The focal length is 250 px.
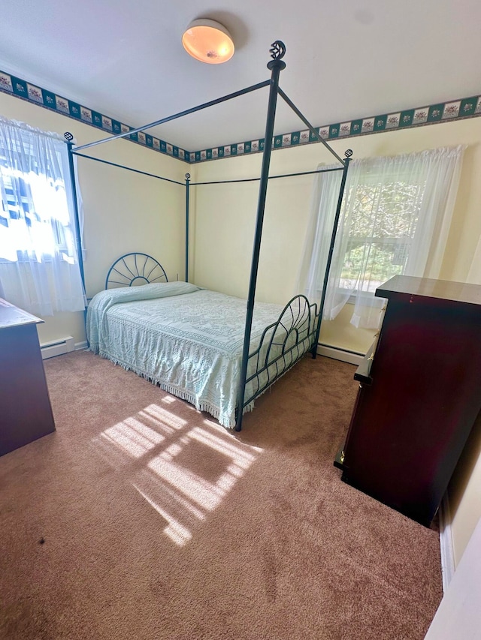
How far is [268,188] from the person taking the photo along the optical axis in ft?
10.1

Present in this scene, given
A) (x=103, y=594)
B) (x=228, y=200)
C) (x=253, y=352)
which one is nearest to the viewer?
(x=103, y=594)

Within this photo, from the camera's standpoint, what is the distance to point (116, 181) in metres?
2.85

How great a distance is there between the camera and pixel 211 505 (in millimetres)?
1267

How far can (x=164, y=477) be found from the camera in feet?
4.59

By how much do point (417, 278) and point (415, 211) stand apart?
1.17m

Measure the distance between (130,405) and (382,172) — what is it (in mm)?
3042

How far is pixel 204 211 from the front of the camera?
12.0ft

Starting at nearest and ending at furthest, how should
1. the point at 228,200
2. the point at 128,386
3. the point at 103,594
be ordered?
the point at 103,594 → the point at 128,386 → the point at 228,200

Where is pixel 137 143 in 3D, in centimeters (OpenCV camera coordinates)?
(-121, -207, 297)

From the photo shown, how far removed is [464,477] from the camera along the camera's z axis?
116 centimetres

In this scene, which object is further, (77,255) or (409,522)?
(77,255)

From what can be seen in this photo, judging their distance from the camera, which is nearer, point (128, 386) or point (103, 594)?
point (103, 594)

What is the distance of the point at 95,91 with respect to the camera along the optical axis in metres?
2.26

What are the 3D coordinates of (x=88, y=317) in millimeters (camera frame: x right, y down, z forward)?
(-1632, -24, 2719)

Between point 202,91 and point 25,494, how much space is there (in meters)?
3.11

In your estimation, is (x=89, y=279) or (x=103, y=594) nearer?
(x=103, y=594)

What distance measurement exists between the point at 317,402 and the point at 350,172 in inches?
88.6

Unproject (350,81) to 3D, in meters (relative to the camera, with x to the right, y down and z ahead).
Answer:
(0.84, -1.83, 1.94)

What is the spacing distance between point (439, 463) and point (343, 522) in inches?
20.7

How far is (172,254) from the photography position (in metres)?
3.73

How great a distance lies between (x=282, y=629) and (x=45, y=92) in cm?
381

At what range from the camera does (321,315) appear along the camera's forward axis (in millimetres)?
2822
